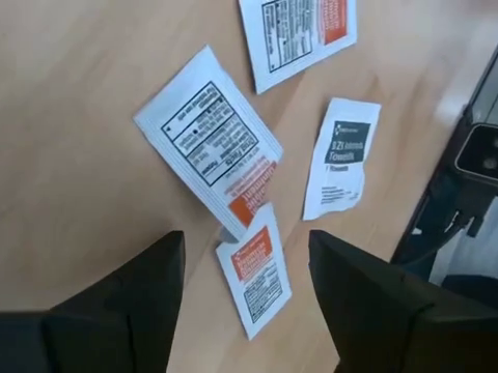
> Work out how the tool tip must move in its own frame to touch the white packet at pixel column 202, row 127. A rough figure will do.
About 1 centimetre left, 4 centimetres up and 1 centimetre forward.
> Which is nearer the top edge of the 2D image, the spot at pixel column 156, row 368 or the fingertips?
The fingertips are nearer the top of the 2D image than the spot at pixel column 156, row 368.
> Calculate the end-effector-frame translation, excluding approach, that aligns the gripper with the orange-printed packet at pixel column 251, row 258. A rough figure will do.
The offset is 0 centimetres right and 2 centimetres down.
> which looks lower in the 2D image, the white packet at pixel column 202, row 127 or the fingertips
In the 2D image, the fingertips appear lower than the white packet at pixel column 202, row 127.
